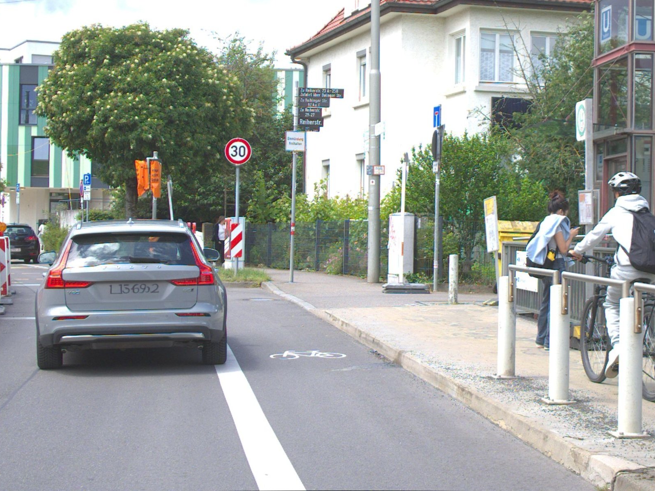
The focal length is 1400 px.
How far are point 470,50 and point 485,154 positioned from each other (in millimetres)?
11862

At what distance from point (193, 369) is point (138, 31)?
2885cm

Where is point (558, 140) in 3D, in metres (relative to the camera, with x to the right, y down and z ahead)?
(4.89, -2.21, 29.71)

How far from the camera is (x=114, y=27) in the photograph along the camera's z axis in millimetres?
41597

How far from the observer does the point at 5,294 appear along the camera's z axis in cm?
2258

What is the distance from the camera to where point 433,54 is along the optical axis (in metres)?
39.4

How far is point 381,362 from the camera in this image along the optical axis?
550 inches

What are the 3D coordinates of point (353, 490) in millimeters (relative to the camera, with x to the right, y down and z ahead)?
(139, 1333, 7677)

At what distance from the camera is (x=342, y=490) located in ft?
25.3

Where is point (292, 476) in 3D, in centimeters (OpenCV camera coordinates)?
(-20, 132, 805)

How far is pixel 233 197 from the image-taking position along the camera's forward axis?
5047cm

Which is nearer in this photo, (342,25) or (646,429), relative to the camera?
(646,429)

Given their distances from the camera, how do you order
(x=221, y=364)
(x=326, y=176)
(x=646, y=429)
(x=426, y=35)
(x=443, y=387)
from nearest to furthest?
(x=646, y=429) → (x=443, y=387) → (x=221, y=364) → (x=426, y=35) → (x=326, y=176)

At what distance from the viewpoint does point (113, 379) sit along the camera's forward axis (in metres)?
12.7

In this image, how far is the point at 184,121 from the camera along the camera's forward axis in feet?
132

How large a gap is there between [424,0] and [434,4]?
395 mm

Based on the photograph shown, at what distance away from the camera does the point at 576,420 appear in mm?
9209

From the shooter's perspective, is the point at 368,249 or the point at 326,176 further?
the point at 326,176

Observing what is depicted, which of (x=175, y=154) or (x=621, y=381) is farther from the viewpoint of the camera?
(x=175, y=154)

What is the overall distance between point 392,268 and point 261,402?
1962 centimetres

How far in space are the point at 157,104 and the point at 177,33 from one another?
2889 mm

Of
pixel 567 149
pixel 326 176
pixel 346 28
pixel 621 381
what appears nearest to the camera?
pixel 621 381

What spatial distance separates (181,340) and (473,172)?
15974 millimetres
